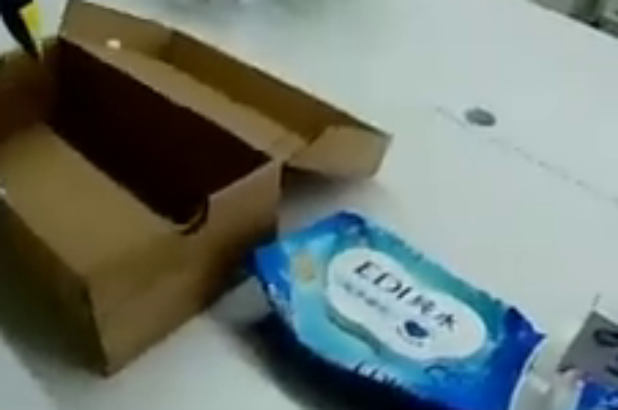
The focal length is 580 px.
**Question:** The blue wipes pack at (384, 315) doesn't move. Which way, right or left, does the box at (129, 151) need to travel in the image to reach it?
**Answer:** Right.

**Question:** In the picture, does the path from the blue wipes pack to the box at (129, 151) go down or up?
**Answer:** Up.

